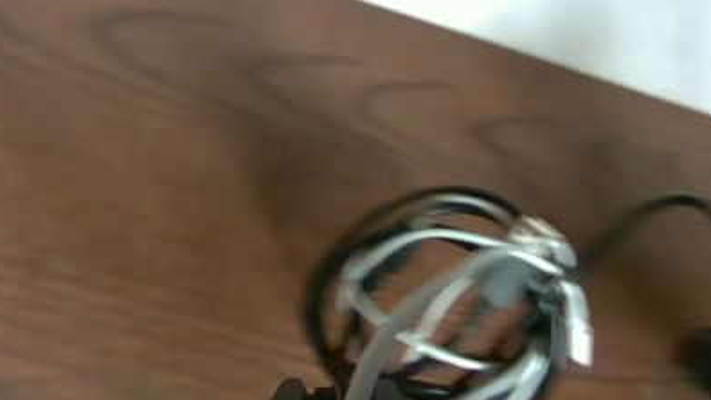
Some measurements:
Question: Depth-wise, which is further back, the surface at <71, 391> or the surface at <317, 200>?
A: the surface at <317, 200>
B: the surface at <71, 391>
Answer: A

Question: In this image, which is closer: the surface at <308, 134> or the surface at <413, 62>?
A: the surface at <308, 134>
B: the surface at <413, 62>
Answer: A

Question: Please report the distance between the lens and the surface at <285, 148>.
A: 0.432 metres
B: 0.110 metres
C: 0.858 metres
D: 0.217 metres
Answer: A

Question: From the camera, how far is the surface at <632, 103>?
A: 1.043 metres
B: 0.355 metres
C: 0.207 metres
D: 0.608 metres
Answer: D

Question: At what distance from the camera does the surface at <128, 253> appear?
A: 0.526 metres
B: 0.360 metres
Answer: B

Question: how far apart the surface at <317, 200> and the surface at <128, 253>
A: 0.244 metres
B: 0.135 metres
C: 0.441 metres
D: 0.797 metres
Answer: B

Question: How far do you reckon the surface at <632, 103> is from the surface at <308, 134>?
A: 0.690 metres
B: 0.363 metres
Answer: B

